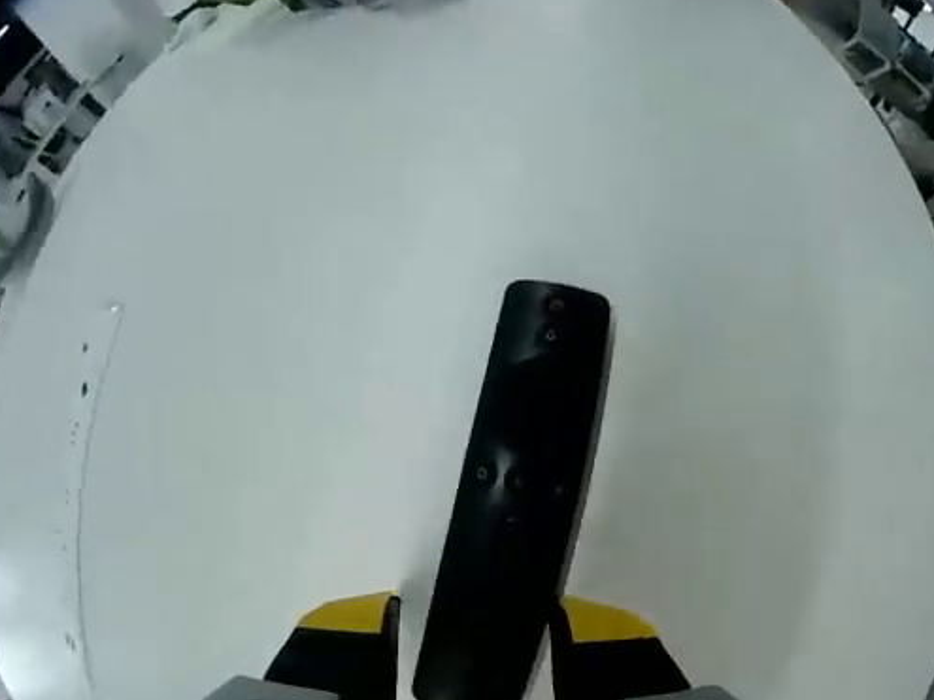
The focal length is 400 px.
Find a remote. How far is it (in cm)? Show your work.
Position in the image: (519, 491)
Edge pixels: (458, 488), (580, 517)
Span in the image = √((580 − 458)² + (517 − 488)²) = 125 px
Actual span ≈ 3.6 cm
Distance from the camera = focal length × actual span ÷ span in the image = 400 × 3.6 ÷ 125 = 11.5 cm
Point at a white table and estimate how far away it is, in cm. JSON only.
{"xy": [270, 293], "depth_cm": 16.8}
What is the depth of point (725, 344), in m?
0.141
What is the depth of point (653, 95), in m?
0.174
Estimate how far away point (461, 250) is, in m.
0.161
